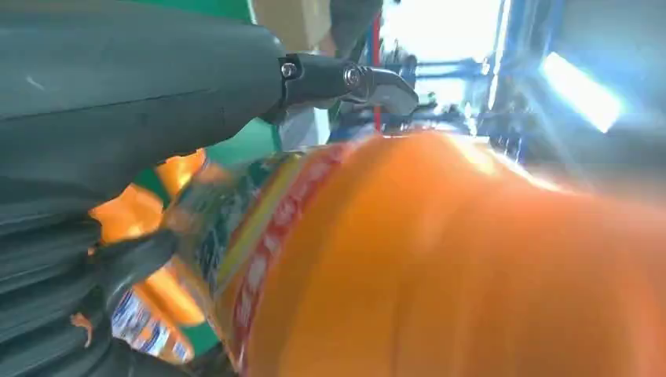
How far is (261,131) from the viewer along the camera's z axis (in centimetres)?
80.6

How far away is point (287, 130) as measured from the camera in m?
0.963

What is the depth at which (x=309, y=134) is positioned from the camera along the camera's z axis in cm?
116.9

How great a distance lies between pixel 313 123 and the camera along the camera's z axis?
120.6 centimetres

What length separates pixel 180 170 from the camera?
45.5cm

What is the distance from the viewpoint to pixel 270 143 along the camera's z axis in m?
0.858

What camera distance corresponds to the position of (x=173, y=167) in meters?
0.452
